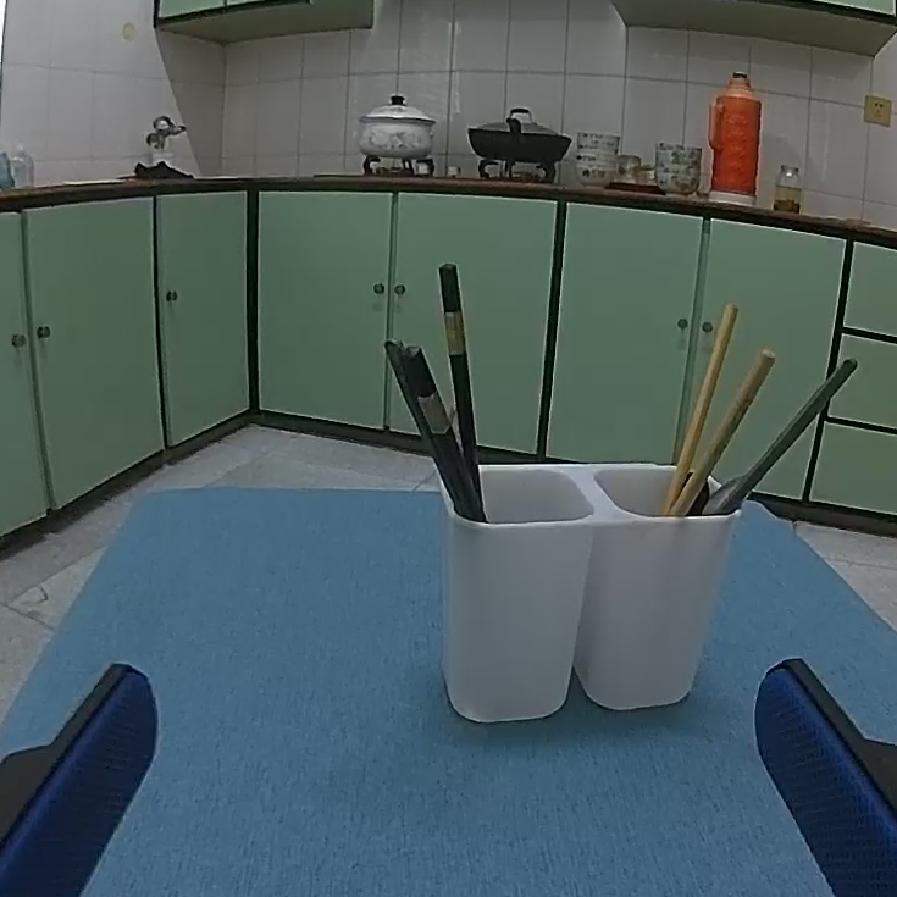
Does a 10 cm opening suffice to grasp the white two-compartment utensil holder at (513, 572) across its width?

yes

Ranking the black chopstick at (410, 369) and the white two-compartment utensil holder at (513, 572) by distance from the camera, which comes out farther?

the white two-compartment utensil holder

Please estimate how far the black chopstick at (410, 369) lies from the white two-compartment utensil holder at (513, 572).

Straight line: 11.5 cm.

